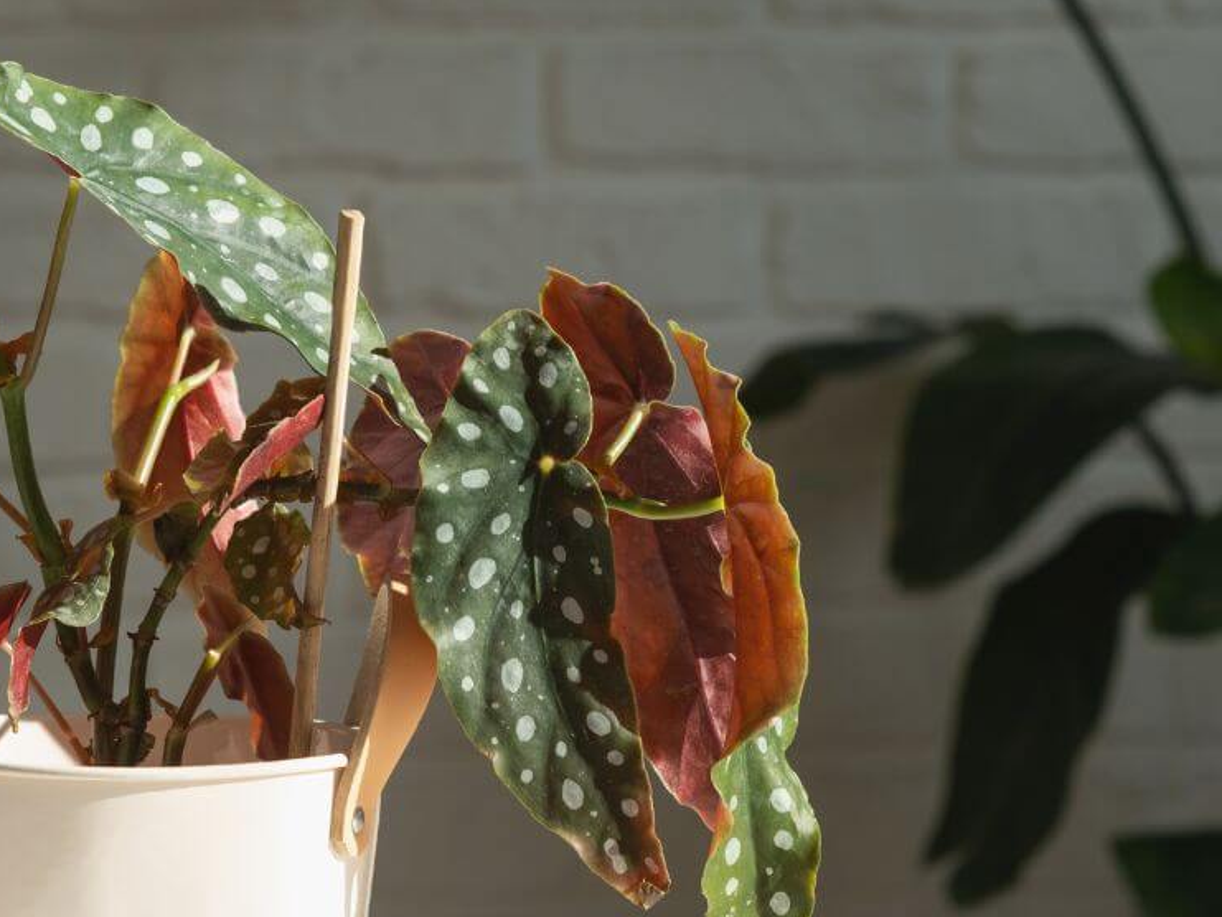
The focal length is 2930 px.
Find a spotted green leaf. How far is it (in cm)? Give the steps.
Position in the image: (531, 601)
Endpoints: (484, 333), (639, 904)
Size in pixels = sqrt((639 - 484)**2 + (904 - 333)**2) = 592 px
Physical size ~ 15.8 cm
Depth = focal length * physical size / size in pixels = 2930 * 15.8 / 592 = 78.2 cm
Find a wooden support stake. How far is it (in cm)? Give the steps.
Position in the image: (329, 479)
Endpoints: (300, 756), (352, 210)
Size in pixels = sqrt((352 - 300)**2 + (756 - 210)**2) = 548 px
Physical size ~ 15.2 cm
Depth = focal length * physical size / size in pixels = 2930 * 15.2 / 548 = 81.3 cm
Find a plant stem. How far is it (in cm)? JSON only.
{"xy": [17, 439], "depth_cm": 82.7}
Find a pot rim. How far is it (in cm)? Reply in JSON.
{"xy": [141, 774], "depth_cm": 78.9}
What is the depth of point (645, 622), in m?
0.846
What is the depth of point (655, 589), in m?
0.849
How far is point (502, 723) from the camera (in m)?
0.778
